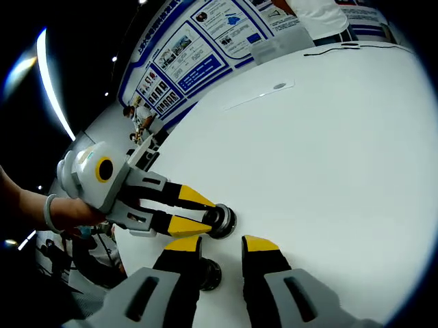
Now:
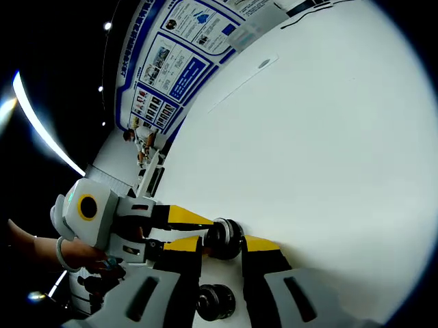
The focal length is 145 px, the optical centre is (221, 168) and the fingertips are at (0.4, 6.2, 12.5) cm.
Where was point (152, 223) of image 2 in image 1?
[160, 197]
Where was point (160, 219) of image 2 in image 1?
[170, 194]
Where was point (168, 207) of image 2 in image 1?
[180, 186]
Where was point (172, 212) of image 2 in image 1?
[183, 190]
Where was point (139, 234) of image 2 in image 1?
[139, 207]
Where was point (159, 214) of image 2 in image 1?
[168, 191]
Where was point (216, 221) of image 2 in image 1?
[218, 205]
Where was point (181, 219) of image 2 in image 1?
[190, 198]
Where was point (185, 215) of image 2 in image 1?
[194, 195]
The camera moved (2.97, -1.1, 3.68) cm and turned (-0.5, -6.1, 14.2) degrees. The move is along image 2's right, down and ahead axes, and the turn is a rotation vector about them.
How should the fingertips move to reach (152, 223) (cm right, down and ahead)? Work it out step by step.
Same point in image 1: (160, 197)
Lens distortion: too large to triangulate
Depth: about 14.0 cm
Right of the camera: about -7.7 cm
Down from the camera: about 6.0 cm
From the fingertips = (right, down, depth) - fingertips = (-7.7, 6.0, 14.0) - (0.4, 6.2, 12.5) = (-8.1, -0.2, 1.5) cm
Would the fingertips close on that exact spot? no
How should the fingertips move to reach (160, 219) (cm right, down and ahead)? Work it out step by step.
Same point in image 1: (170, 194)
Lens distortion: too large to triangulate
Depth: about 13.5 cm
Right of the camera: about -6.4 cm
Down from the camera: about 5.2 cm
From the fingertips = (right, down, depth) - fingertips = (-6.4, 5.2, 13.5) - (0.4, 6.2, 12.5) = (-6.8, -1.0, 1.0) cm
Would the fingertips close on that exact spot? no
